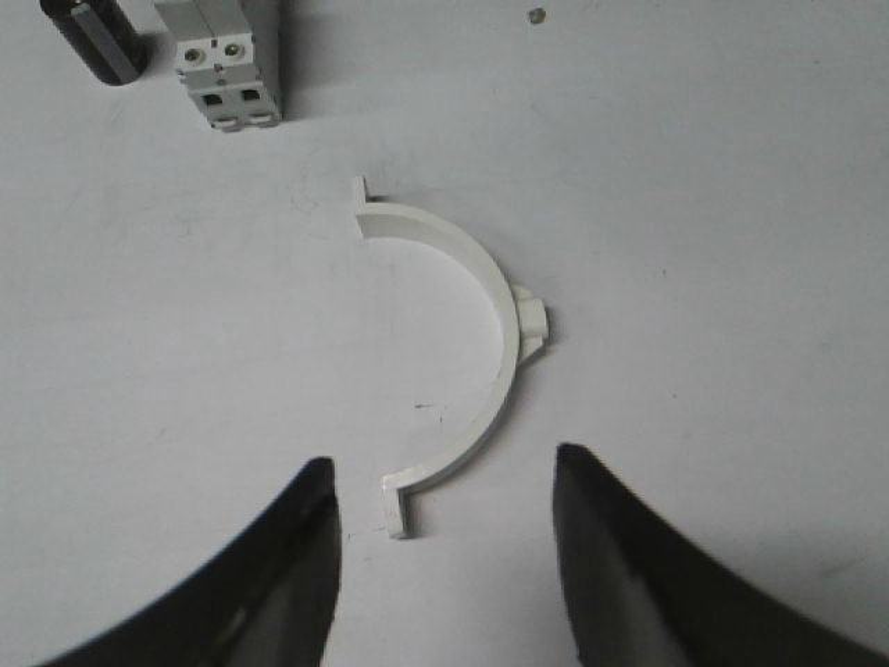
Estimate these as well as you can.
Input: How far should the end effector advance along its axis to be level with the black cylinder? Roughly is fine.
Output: Around 24 cm forward.
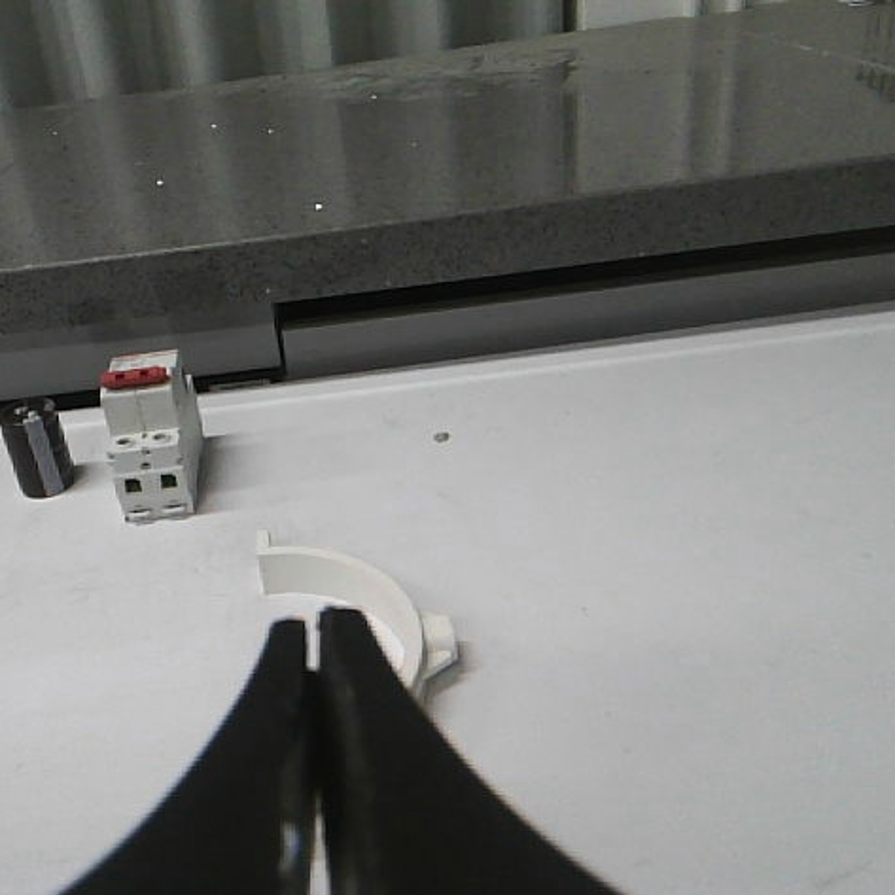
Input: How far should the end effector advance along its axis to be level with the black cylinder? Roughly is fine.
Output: Around 35 cm forward.
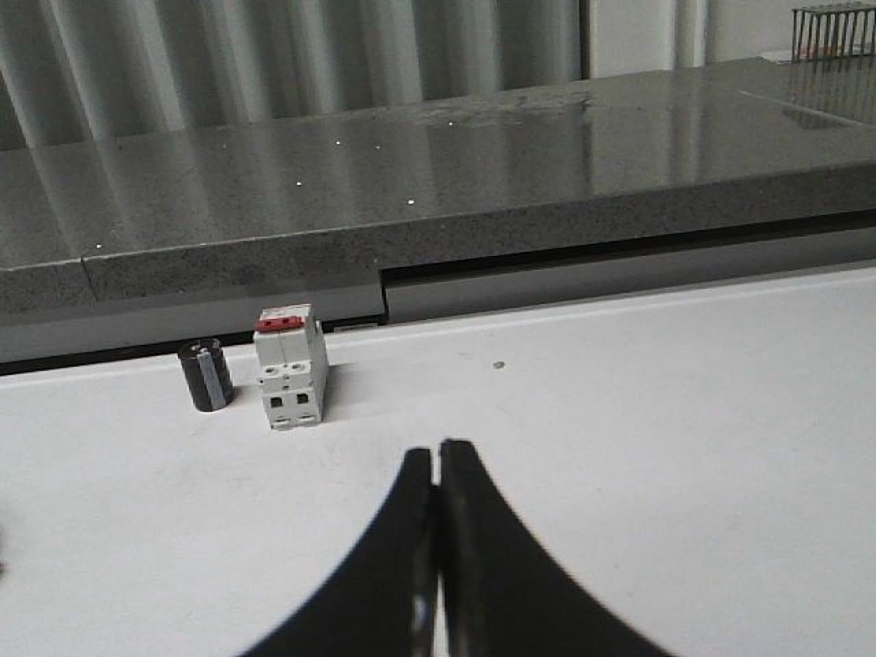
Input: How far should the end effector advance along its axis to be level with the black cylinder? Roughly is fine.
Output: Around 33 cm forward.
